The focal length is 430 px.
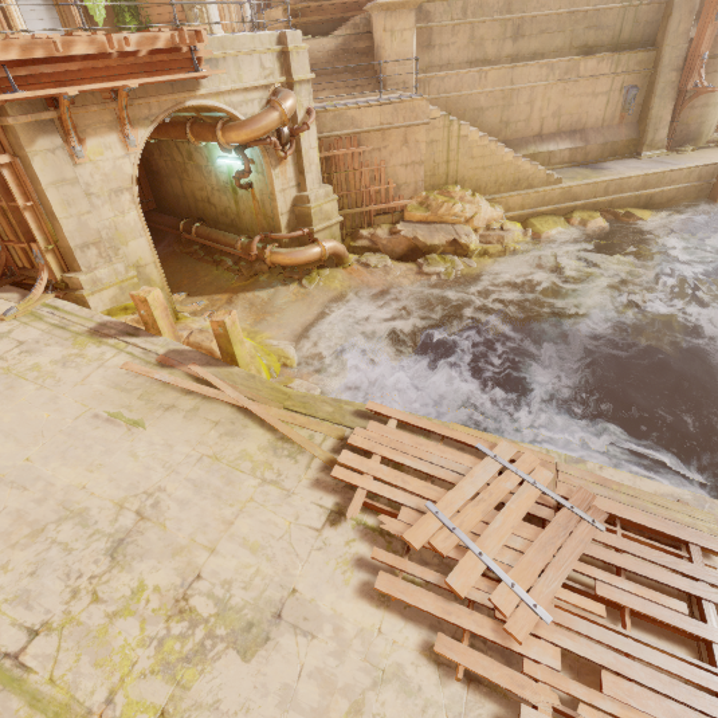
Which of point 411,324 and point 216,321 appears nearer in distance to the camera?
point 216,321

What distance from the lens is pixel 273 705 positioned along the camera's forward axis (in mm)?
4255

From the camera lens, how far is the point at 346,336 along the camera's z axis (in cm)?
1224

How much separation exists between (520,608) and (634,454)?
524cm

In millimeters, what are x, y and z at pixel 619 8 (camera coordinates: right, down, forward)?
(9473, -12805, 16241)

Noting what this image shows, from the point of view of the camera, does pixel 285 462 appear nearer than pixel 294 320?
Yes

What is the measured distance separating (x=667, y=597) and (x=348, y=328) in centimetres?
908

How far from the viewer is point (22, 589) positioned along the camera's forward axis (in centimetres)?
474

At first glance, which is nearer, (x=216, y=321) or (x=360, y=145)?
(x=216, y=321)

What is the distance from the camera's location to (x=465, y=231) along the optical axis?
1514cm

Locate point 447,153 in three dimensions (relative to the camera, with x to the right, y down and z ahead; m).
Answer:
(2.96, -6.94, 14.72)

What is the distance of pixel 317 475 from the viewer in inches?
255

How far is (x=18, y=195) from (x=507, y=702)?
444 inches

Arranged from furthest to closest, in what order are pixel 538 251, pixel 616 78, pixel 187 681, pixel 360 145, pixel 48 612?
pixel 616 78
pixel 538 251
pixel 360 145
pixel 48 612
pixel 187 681

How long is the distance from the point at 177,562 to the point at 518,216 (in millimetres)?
16057

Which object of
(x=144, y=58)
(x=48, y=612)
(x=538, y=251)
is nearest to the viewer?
(x=48, y=612)

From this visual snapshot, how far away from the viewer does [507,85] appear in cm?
1650

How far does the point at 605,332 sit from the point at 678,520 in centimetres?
654

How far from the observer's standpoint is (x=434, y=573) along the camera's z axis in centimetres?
530

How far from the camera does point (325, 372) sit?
33.9 feet

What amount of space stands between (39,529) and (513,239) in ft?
51.3

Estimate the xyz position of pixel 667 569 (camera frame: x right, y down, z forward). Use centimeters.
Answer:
(411, 282, 591)

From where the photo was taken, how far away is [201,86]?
1005 centimetres
